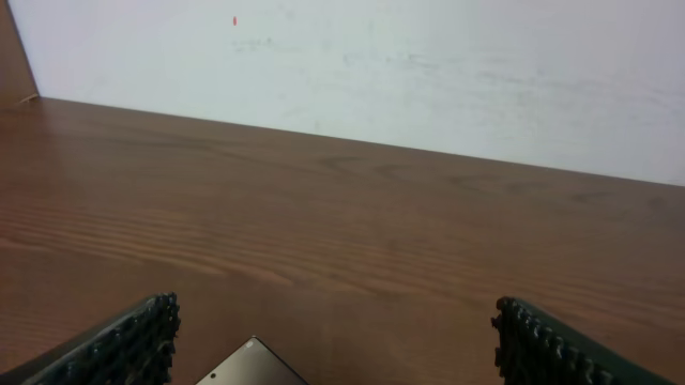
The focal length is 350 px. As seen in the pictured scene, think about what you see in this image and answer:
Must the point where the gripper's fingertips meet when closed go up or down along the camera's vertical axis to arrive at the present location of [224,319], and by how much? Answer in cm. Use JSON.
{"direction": "down", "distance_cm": 6.8}

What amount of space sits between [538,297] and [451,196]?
0.610ft

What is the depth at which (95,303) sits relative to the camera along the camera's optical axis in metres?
0.274

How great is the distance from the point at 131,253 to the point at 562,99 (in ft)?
2.126

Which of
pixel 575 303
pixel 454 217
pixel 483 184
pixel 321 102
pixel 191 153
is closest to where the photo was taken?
pixel 575 303

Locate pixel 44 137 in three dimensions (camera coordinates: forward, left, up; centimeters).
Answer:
(48.5, 42.4, 7.9)

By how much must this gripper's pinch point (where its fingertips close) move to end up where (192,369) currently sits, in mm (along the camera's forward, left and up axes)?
(145, 106, -90)

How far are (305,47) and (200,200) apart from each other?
11.56 inches

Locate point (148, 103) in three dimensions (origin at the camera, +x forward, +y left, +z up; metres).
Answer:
(0.598, 0.341, 0.156)

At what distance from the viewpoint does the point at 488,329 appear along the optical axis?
0.303 meters

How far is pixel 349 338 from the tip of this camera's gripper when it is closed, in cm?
20.1

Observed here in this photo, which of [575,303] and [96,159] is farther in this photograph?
[96,159]

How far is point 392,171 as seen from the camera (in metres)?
0.536

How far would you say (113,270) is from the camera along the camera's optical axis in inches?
11.99

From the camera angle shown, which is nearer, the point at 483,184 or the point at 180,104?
the point at 483,184

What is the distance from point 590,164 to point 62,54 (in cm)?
92.9

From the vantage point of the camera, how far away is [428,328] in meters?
0.297

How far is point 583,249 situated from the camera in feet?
1.398

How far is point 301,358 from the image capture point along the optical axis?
0.258 meters

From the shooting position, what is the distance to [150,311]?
0.082 meters

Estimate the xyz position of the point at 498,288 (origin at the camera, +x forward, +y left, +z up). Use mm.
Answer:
(349, -154, -96)

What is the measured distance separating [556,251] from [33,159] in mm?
658

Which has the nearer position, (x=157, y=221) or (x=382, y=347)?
(x=382, y=347)

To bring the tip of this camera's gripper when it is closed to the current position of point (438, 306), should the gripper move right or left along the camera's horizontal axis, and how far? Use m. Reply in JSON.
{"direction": "right", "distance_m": 0.087}

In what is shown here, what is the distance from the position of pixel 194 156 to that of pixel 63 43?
0.311 meters

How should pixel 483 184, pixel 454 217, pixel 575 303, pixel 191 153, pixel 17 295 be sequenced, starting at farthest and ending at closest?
pixel 483 184 → pixel 191 153 → pixel 454 217 → pixel 575 303 → pixel 17 295

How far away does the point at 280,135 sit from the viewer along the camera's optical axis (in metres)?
0.595
